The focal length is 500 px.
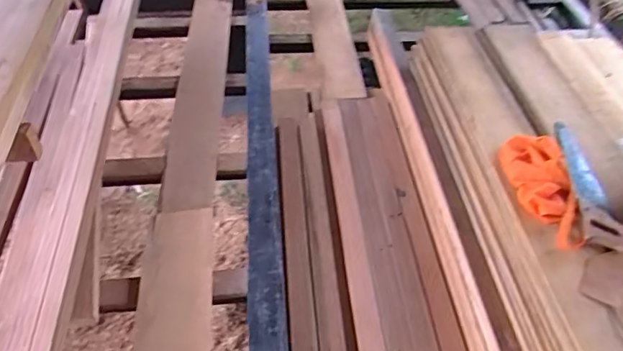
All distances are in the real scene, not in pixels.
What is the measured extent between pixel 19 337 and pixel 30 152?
0.56 m

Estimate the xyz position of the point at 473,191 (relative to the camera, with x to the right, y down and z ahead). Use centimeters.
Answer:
(48.3, 4.8, 149.3)

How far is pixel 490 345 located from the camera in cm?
130.4

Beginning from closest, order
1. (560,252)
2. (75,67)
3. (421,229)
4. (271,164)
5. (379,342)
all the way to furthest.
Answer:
(560,252) < (379,342) < (421,229) < (271,164) < (75,67)

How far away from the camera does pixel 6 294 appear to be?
4.381 feet

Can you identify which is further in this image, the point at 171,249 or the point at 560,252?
the point at 171,249

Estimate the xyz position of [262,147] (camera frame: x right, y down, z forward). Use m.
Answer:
(-0.175, -0.103, 1.810)

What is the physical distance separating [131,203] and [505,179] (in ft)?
6.84

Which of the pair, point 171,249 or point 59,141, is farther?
point 59,141

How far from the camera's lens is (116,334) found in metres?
2.29

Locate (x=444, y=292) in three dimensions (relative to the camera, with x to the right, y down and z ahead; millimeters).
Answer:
(383, 335, 1437)

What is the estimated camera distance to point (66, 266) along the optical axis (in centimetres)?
141.4

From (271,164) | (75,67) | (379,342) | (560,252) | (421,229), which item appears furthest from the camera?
(75,67)

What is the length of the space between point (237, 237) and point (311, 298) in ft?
3.20

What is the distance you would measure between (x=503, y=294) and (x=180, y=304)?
2.847ft

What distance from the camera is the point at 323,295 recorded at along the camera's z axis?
1515 mm

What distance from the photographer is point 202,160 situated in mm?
1812

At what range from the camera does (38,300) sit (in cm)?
133.7

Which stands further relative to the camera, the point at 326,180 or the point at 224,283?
the point at 326,180

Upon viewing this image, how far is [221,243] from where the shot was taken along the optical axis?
2.41 metres

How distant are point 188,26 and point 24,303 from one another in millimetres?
1757

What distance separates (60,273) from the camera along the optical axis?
4.579ft

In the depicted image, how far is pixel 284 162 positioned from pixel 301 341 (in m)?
0.78
